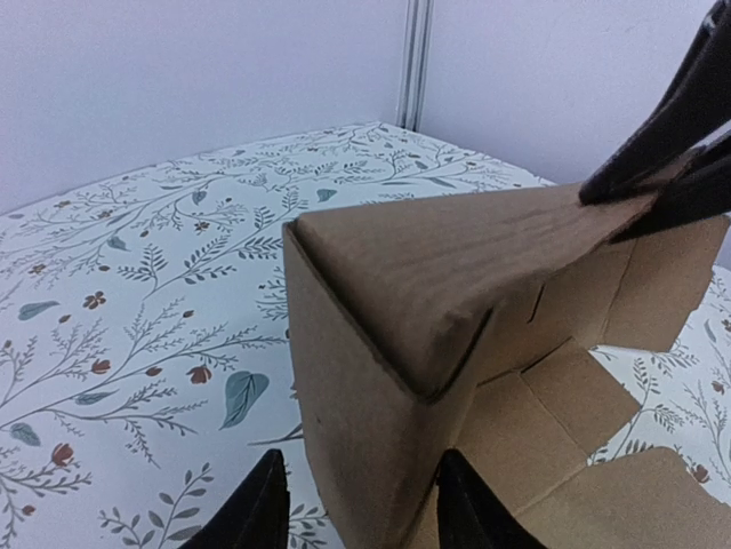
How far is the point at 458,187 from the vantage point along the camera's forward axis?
0.396 m

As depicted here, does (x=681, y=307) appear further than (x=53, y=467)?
Yes

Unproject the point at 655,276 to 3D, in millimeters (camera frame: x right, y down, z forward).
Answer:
(163, 4, 175)

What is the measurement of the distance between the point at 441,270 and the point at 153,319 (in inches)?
7.57

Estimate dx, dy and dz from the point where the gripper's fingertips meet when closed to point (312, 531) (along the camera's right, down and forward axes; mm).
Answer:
(-18, 40, 23)

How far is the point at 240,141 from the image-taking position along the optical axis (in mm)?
474

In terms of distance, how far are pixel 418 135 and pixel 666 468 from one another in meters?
0.532

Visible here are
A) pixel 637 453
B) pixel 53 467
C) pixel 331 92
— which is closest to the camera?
pixel 53 467

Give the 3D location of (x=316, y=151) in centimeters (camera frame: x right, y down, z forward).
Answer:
(-5.5, -14.2, 46.0)

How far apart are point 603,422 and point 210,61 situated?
496 mm

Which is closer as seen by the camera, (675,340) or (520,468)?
(520,468)

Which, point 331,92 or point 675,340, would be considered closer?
point 675,340

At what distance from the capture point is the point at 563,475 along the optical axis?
13.5cm

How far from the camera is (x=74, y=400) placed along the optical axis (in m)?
0.144

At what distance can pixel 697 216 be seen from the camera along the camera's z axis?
5.9 centimetres

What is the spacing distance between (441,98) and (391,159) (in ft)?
0.780

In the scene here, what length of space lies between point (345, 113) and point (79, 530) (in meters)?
0.592

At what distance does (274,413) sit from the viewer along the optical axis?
0.517 ft

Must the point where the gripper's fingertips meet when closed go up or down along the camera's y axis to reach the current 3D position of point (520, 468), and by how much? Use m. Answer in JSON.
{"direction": "down", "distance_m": 0.031}

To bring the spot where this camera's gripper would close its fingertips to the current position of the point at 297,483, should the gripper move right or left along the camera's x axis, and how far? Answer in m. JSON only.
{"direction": "left", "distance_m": 0.025}

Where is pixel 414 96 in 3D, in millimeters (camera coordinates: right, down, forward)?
(89, -296, 626)

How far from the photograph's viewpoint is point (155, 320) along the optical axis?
0.196 meters

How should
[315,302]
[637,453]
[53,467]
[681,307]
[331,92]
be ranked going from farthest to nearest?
[331,92], [681,307], [637,453], [53,467], [315,302]

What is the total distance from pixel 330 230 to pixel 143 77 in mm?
407

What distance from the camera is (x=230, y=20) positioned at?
14.99 inches

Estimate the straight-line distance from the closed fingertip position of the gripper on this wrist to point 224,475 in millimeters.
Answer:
71

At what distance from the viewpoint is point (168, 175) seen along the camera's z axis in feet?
1.239
